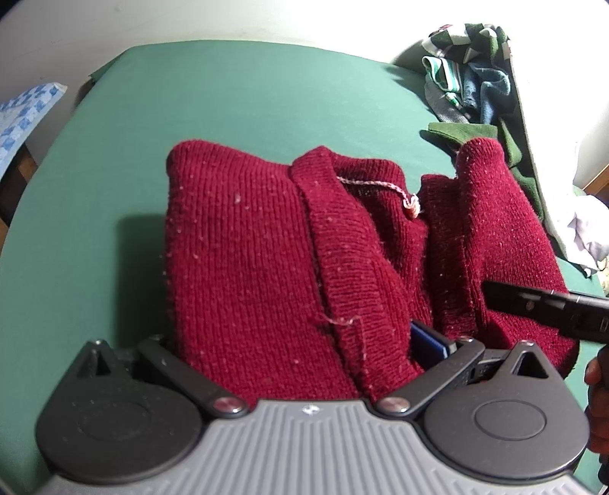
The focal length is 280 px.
**Question:** How much further from the lens than pixel (376,192) is pixel (345,123)? A rough figure will do.
**Answer:** Around 0.12 m

**Question:** Compared with pixel (310,366), is pixel (103,192) closer to the camera?
**Answer:** No

**Question:** i need the depth for pixel (373,176)
A rough figure will do.
**Answer:** Around 0.16 m

**Question:** How far away does pixel (106,90) sit from the point where this was shot? A rough figure will do.
**Answer:** Around 0.23 m

**Question:** What's the camera's distance to pixel (482,213)? A rough figure will do.
**Answer:** Around 0.16 m

